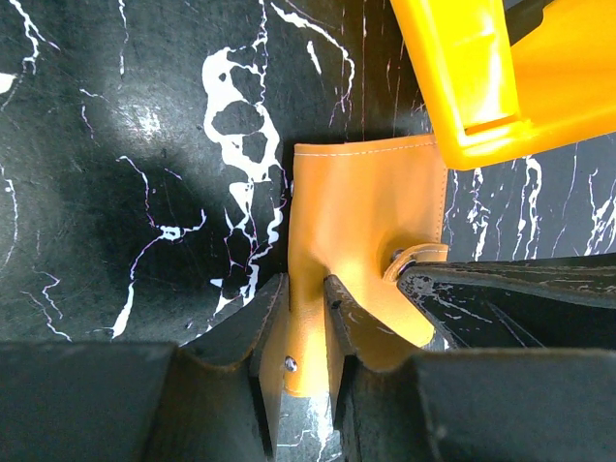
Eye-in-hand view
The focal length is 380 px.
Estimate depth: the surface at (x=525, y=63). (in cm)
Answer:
15.5 centimetres from the camera.
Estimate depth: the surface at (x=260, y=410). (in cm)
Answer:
7.5 centimetres from the camera.
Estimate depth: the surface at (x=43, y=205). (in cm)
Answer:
10.3 centimetres from the camera.
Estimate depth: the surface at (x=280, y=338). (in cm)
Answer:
12.2 centimetres from the camera.
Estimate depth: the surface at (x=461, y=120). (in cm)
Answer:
13.1 centimetres from the camera.
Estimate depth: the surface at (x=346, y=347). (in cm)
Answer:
8.0 centimetres from the camera.
